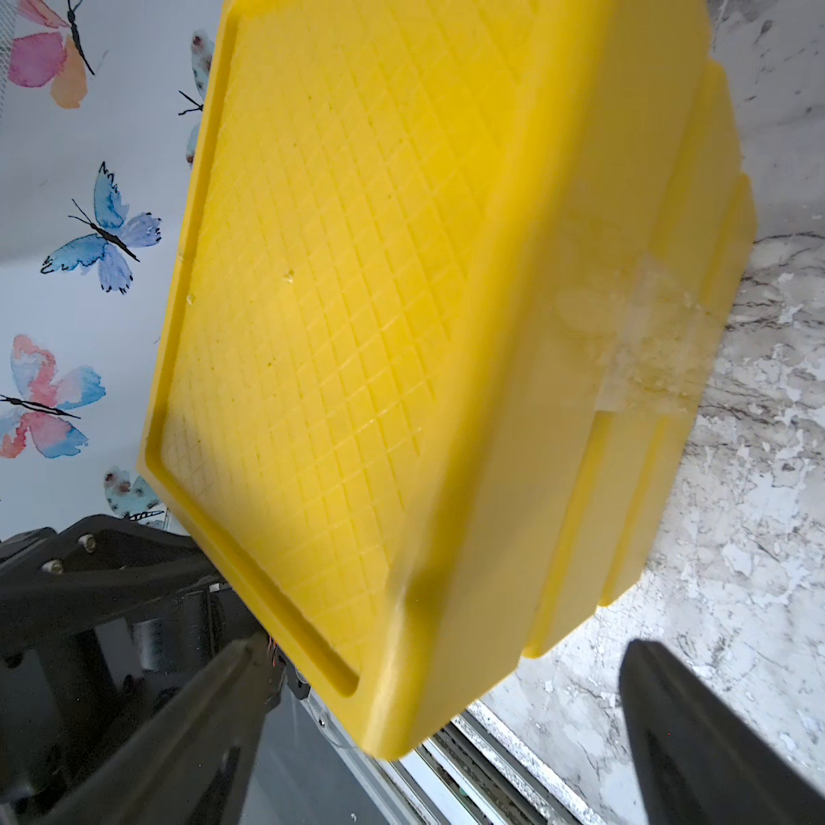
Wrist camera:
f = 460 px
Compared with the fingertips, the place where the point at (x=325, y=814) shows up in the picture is lower.
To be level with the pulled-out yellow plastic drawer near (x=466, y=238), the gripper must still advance 55 millimeters.
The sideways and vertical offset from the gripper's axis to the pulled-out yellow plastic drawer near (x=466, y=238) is 8 millimeters to the right and 72 millimeters up.
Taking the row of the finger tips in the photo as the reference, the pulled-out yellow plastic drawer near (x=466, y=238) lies above it.
